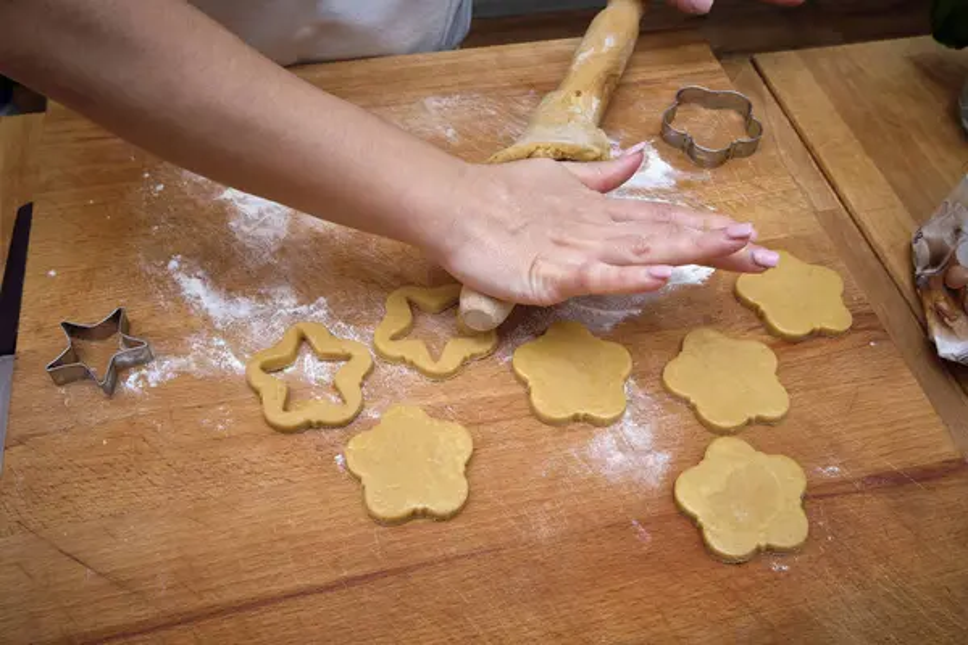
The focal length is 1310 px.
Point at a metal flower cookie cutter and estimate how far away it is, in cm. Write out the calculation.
Position in the image: (712, 104)
Opposite edges: (662, 118), (762, 133)
Size in pixels = √((762 - 662)² + (133 - 118)²) = 101 px
Actual size ≈ 6.0 cm
Depth = focal length × actual size / size in pixels = 1310 × 6.0 / 101 = 77.8 cm
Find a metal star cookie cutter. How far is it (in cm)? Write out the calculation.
Position in the image: (99, 332)
Opposite edges: (47, 370), (141, 339)
Size in pixels = √((141 - 47)² + (370 - 339)²) = 99 px
Actual size ≈ 4.9 cm
Depth = focal length × actual size / size in pixels = 1310 × 4.9 / 99 = 64.8 cm
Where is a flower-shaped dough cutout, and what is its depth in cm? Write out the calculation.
Position in the image: (744, 500)
Opposite edges: (686, 471), (807, 531)
Size in pixels = √((807 - 686)² + (531 - 471)²) = 135 px
Actual size ≈ 6.3 cm
Depth = focal length × actual size / size in pixels = 1310 × 6.3 / 135 = 61.1 cm
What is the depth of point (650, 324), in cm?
68.8
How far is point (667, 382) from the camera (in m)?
0.657
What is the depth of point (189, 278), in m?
0.700
